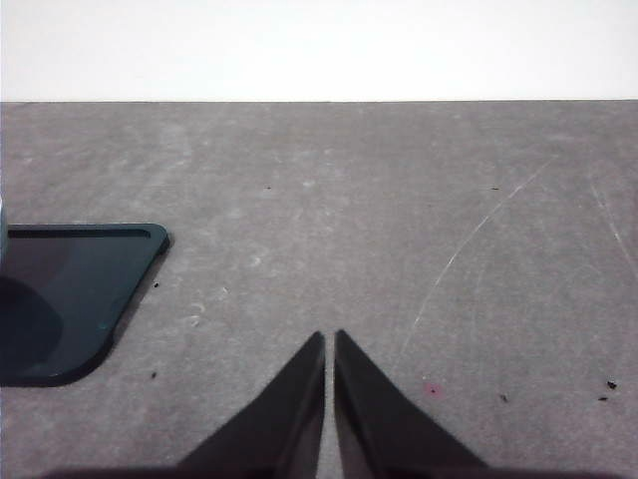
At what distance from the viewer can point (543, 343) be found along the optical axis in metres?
0.278

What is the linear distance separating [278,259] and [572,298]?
0.700 ft

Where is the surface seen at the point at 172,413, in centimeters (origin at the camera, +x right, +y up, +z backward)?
(-8.2, -9.3, -24.0)

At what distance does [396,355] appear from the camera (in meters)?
0.271

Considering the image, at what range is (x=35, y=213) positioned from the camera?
1.367 feet

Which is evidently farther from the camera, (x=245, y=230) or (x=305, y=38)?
(x=305, y=38)

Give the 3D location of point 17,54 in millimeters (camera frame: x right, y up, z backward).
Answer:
(-460, 273, -666)

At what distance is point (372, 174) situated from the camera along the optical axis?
0.479 metres

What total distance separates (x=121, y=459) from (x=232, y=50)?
0.577 m

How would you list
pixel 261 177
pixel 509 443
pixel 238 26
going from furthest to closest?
pixel 238 26
pixel 261 177
pixel 509 443

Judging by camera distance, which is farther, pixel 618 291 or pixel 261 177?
pixel 261 177

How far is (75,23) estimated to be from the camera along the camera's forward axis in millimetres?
641

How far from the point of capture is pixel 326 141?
55.6 cm

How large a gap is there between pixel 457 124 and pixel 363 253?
0.324 meters

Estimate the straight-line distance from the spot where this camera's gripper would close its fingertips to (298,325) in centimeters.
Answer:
17.3

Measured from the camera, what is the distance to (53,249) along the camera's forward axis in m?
0.363

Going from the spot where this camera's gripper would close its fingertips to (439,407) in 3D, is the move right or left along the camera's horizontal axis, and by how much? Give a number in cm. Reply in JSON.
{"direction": "right", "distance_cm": 5.9}

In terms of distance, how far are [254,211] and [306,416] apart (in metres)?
0.340

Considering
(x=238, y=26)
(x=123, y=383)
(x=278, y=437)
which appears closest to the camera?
(x=278, y=437)

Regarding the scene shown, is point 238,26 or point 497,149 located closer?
point 497,149

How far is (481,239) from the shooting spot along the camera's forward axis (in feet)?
1.228

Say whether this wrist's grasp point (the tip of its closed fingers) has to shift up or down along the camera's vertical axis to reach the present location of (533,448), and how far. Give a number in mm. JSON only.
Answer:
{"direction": "down", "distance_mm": 74}

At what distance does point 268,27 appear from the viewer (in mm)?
634

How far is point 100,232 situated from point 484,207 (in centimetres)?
34.1

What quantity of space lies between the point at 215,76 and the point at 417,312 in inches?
20.60

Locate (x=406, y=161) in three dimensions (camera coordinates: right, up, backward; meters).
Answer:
(0.089, 0.087, -0.505)

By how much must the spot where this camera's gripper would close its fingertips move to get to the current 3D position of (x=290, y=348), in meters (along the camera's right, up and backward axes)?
(-0.023, -0.039, -0.154)
